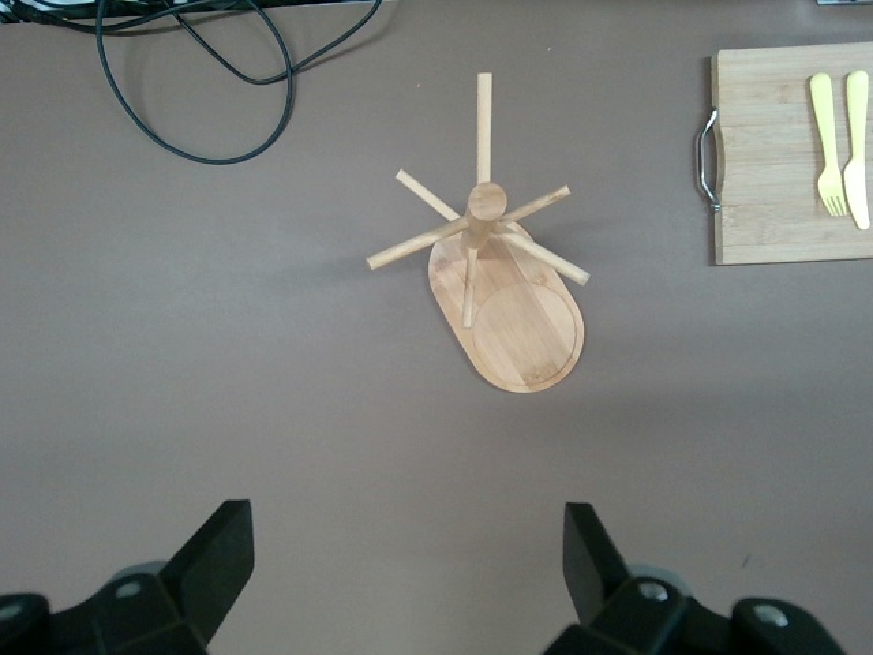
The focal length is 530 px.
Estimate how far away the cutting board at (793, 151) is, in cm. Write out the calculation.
Actual size ≈ 23.8 cm
Opposite edges: (792, 48), (795, 261)
Apparent size = √((795 − 792)² + (261 − 48)²) = 213 px
Depth = focal length × actual size / apparent size = 530 × 23.8 / 213 = 59.2 cm
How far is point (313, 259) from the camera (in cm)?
62.2
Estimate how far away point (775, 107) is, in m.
0.59
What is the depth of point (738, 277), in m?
0.62
